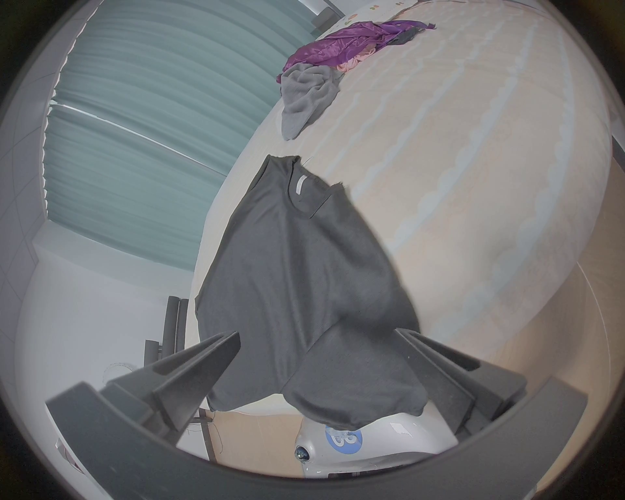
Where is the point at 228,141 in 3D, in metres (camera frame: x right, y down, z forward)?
(-0.750, -0.971, 1.252)

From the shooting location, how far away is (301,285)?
19.2cm

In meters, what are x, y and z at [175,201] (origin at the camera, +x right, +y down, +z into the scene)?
(-1.461, -0.526, 1.464)

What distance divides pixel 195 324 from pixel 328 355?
69.7cm

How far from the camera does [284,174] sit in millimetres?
330

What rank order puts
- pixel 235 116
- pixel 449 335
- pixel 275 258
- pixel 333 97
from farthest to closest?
pixel 235 116
pixel 333 97
pixel 275 258
pixel 449 335

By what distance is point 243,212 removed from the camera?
16.72 inches

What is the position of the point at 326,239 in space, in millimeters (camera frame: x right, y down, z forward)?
(15, -12, 187)

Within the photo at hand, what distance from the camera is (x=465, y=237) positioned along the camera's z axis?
0.09 metres

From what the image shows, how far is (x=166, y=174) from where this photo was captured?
4.068 feet

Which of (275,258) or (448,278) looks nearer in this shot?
(448,278)

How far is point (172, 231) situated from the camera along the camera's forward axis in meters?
1.71

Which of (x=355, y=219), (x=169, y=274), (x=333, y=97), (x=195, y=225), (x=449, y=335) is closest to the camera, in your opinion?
(x=449, y=335)

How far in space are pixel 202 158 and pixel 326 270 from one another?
1.75 m

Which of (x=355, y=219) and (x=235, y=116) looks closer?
(x=355, y=219)

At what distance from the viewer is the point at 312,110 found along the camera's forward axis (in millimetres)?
306

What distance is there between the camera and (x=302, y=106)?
0.31 m

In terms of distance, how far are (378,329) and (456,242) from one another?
3.37 inches

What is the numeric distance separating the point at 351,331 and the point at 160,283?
110.61 inches

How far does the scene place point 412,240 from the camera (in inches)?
4.91

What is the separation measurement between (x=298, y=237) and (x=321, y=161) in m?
0.14

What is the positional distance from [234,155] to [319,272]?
5.428ft

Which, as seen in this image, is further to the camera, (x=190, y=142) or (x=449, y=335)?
(x=190, y=142)
